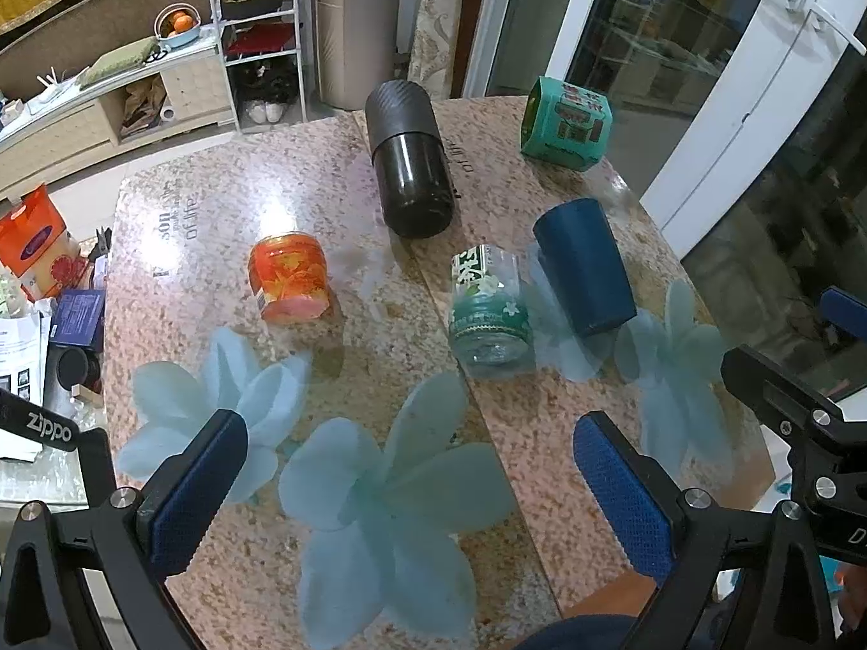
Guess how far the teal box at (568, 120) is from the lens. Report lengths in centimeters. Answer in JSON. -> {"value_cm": 39.0}
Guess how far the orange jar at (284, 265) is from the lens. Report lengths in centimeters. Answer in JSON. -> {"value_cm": 28.4}
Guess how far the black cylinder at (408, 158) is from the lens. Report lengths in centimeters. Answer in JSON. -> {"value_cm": 34.4}
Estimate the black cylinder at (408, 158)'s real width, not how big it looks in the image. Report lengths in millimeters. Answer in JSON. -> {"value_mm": 69}
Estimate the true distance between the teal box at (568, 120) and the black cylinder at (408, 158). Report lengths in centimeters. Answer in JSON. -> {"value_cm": 20.0}
